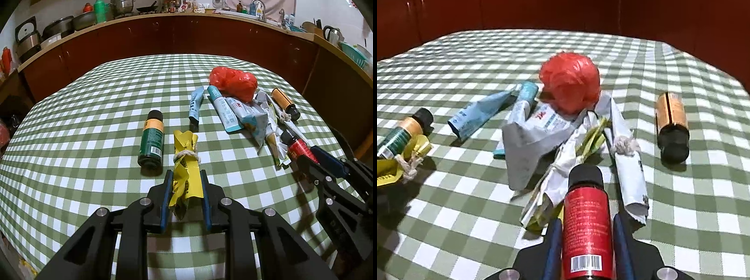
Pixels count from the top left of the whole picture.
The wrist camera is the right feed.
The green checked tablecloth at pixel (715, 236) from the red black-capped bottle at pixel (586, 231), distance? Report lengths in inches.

3.1 inches

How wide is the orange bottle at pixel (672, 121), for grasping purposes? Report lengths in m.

0.024 meters

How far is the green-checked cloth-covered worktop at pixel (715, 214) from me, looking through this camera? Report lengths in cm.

15.3 centimeters

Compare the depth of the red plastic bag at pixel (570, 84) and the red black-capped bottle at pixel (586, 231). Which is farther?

the red plastic bag

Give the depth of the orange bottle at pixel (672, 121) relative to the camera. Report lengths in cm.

19.2 centimeters

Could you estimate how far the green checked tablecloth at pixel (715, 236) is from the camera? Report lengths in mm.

140 millimeters

